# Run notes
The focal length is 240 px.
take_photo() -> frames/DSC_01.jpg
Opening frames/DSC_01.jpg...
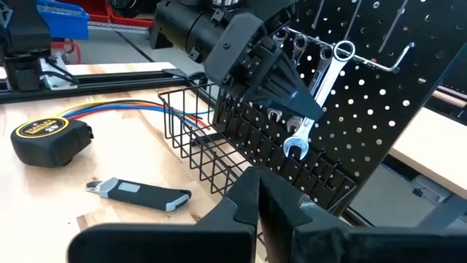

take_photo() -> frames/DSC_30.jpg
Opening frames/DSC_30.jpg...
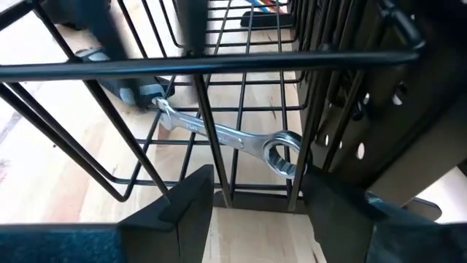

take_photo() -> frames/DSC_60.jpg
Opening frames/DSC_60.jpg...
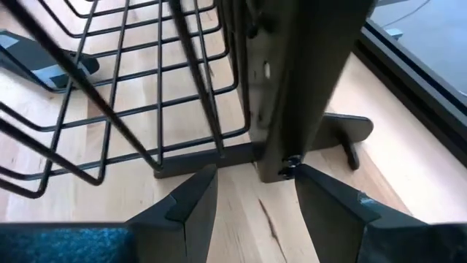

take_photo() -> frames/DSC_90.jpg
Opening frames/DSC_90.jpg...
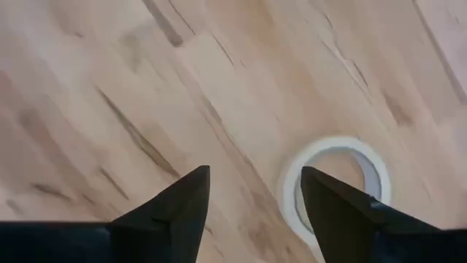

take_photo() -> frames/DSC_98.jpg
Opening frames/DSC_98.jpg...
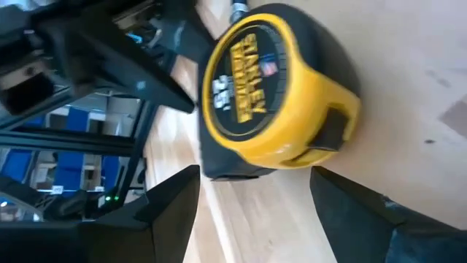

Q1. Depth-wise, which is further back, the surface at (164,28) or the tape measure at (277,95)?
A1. surface at (164,28)

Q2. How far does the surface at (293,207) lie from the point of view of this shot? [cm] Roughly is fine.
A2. 15

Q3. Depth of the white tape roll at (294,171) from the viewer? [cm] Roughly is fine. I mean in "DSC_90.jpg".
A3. 20

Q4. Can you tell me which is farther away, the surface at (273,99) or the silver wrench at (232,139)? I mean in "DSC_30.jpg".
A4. surface at (273,99)

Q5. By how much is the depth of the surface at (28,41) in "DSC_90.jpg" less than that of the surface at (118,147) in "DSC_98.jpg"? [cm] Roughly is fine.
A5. 29

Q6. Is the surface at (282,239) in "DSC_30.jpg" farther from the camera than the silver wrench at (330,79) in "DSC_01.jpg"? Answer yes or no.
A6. No

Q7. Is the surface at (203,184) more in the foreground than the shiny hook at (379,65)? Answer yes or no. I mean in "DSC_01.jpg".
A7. No

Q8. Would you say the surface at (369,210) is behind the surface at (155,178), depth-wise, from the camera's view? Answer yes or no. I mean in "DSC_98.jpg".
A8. No

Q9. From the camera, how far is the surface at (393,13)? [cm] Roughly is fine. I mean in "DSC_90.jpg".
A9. 22

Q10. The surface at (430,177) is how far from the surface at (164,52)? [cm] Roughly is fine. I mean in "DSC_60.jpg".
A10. 23

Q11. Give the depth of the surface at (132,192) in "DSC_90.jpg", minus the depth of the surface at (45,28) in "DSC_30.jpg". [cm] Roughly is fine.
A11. -12

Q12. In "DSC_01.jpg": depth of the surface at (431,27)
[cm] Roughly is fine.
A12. 22

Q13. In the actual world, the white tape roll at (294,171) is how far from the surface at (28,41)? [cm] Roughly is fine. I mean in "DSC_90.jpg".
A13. 23

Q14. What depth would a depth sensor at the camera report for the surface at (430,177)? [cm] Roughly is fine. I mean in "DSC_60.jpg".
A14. 15

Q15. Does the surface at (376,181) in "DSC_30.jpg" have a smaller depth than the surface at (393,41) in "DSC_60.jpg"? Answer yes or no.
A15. Yes

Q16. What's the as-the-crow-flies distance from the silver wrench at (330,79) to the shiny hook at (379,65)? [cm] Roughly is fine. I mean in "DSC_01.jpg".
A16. 6

